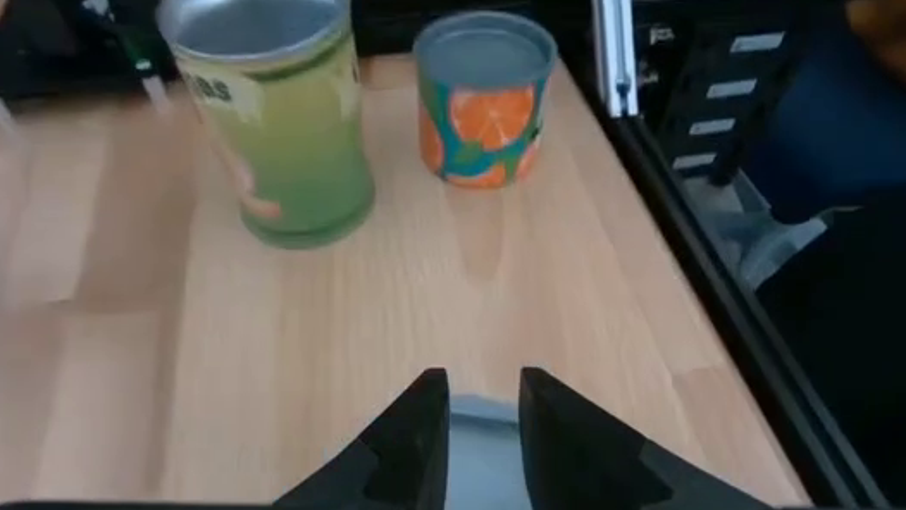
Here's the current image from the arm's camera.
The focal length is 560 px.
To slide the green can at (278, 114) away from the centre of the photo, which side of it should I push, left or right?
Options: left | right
right

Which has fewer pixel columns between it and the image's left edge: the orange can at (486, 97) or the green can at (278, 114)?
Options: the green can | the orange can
the green can

